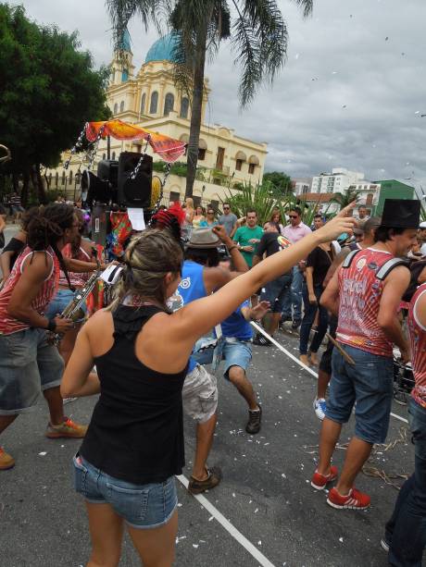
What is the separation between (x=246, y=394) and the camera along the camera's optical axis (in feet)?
11.3

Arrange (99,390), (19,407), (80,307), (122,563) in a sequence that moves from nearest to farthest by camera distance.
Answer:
(99,390)
(122,563)
(19,407)
(80,307)

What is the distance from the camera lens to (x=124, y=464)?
1393 mm

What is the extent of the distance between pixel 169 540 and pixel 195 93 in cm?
1124

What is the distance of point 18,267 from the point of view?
262cm

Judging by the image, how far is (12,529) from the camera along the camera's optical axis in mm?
2295

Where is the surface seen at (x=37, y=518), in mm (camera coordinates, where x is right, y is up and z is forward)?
(-1035, -1387, 2393)

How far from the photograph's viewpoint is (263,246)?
619cm

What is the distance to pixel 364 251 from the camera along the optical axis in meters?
2.63

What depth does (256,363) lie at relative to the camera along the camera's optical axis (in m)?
5.32

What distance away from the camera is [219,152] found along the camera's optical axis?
5238cm

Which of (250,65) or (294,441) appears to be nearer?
(294,441)

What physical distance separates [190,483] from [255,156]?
2193 inches

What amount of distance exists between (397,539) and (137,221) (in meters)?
4.24

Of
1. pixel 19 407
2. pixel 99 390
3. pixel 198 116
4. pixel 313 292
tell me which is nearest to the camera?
pixel 99 390

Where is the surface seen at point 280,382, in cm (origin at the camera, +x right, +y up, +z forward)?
(80, -118, 483)

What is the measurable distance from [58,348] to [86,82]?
80.0 feet

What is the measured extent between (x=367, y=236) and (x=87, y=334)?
8.91 ft

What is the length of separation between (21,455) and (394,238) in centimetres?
299

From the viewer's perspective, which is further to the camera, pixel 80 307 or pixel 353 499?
pixel 80 307

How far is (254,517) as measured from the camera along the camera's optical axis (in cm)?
256

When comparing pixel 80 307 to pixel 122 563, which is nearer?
pixel 122 563

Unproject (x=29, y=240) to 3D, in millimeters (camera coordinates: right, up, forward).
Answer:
(-1172, 277, 2586)
